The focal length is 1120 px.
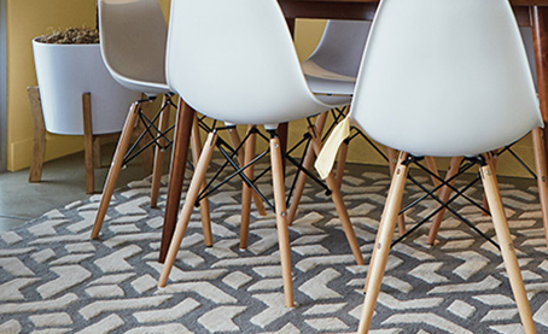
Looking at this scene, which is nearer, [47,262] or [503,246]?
[503,246]

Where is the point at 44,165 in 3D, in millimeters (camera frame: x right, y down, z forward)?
(-903, -9, 4602)

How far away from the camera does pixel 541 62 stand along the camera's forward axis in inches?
100

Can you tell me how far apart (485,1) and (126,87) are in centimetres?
181

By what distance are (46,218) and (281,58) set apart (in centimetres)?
133

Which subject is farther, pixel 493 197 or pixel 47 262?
pixel 47 262

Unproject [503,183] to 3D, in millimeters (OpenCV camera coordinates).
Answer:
(840, 65, 4063)

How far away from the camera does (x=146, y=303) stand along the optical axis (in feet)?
9.43

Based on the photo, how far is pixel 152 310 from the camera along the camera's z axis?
2.82m

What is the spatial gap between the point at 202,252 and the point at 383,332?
833 millimetres

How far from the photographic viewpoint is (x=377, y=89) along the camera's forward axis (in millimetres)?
2423

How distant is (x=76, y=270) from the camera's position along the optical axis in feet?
10.3

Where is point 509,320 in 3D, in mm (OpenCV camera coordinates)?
(557, 364, 2640)

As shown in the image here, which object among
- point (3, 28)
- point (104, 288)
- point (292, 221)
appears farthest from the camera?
point (3, 28)

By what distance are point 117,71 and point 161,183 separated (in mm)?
573

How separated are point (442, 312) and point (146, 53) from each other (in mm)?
1538

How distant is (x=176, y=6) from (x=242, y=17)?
0.64 ft

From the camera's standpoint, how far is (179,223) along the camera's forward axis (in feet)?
9.62

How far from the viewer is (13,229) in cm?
362

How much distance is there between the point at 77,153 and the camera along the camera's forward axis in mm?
4832

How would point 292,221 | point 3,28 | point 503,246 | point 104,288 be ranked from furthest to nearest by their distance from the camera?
point 3,28 → point 292,221 → point 104,288 → point 503,246

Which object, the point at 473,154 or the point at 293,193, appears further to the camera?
the point at 293,193

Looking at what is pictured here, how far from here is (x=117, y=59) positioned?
3.62m
